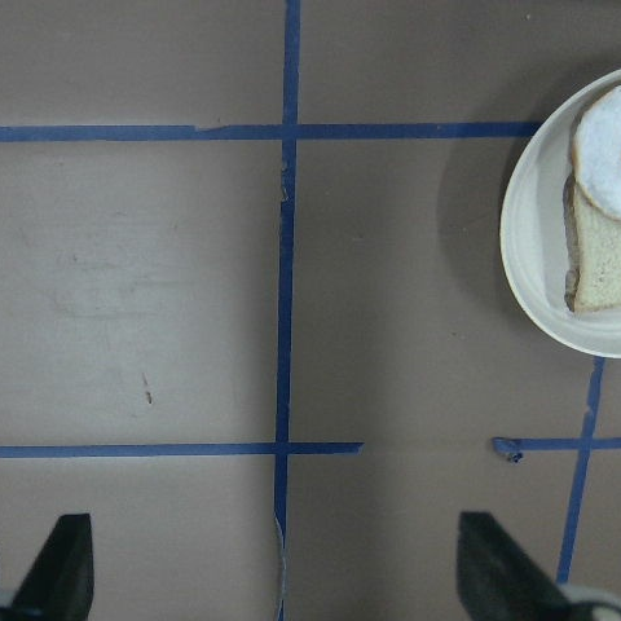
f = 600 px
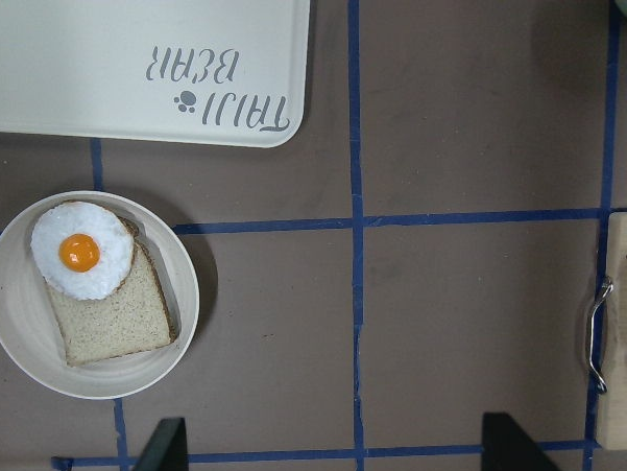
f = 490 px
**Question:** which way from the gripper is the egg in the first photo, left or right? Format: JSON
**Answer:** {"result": "right"}

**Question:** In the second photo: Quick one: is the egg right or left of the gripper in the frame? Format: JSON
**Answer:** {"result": "left"}

